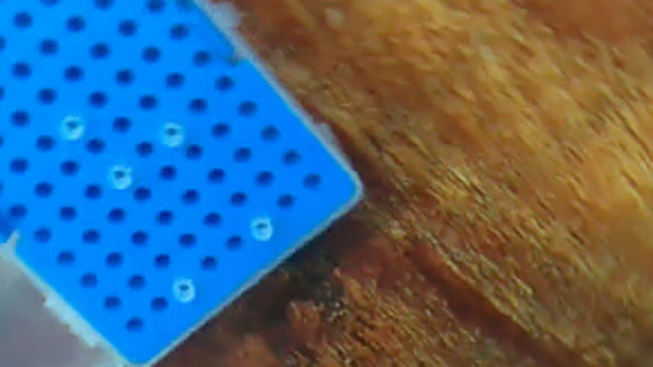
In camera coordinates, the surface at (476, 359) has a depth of 33.4 cm.
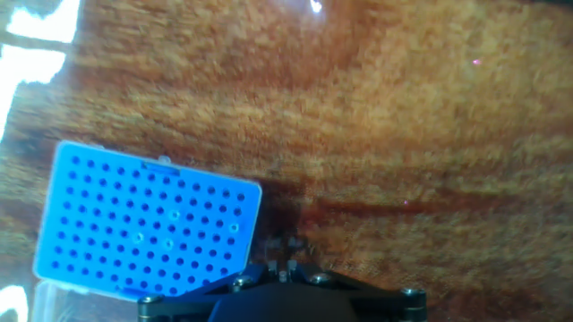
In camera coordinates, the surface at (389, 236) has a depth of 27.7 cm.
